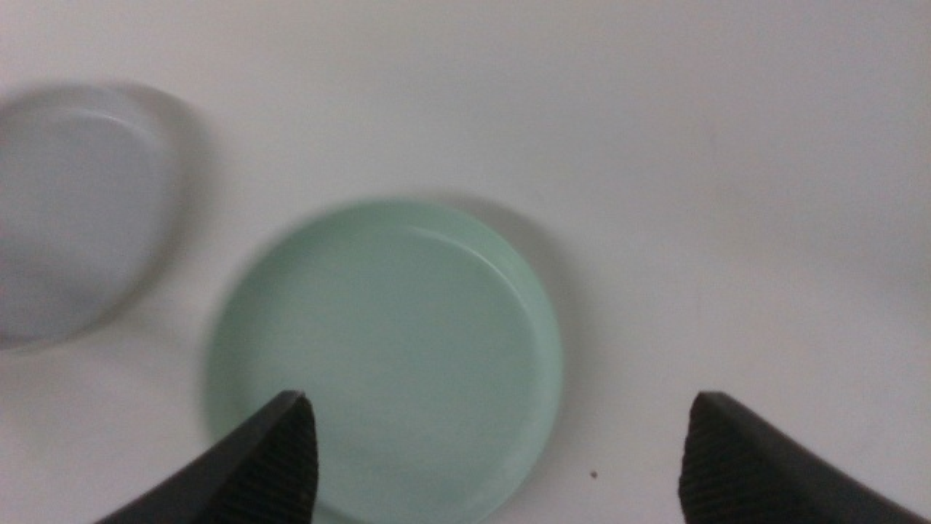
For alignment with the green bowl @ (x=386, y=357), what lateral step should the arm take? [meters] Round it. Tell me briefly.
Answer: 0.05 meters to the left, more or less.
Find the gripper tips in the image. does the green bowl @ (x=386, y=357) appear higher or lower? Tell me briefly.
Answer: The green bowl @ (x=386, y=357) is higher in the image.
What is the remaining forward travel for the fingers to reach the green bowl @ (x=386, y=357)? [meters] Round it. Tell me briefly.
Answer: 0.21 meters more.
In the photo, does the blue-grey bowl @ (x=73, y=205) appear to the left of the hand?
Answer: yes
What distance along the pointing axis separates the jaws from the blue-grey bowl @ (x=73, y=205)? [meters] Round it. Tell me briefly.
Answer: Close to 0.30 meters.
